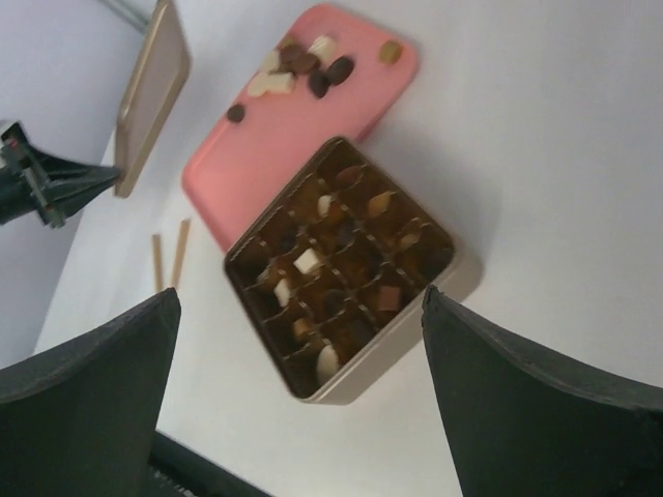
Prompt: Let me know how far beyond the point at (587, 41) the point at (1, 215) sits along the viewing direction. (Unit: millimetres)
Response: 81

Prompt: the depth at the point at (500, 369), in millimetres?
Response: 93

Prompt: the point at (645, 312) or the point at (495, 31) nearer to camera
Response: point at (645, 312)

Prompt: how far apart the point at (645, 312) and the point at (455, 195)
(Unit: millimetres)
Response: 163

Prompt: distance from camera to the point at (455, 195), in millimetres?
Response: 400

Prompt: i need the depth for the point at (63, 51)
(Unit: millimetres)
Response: 781

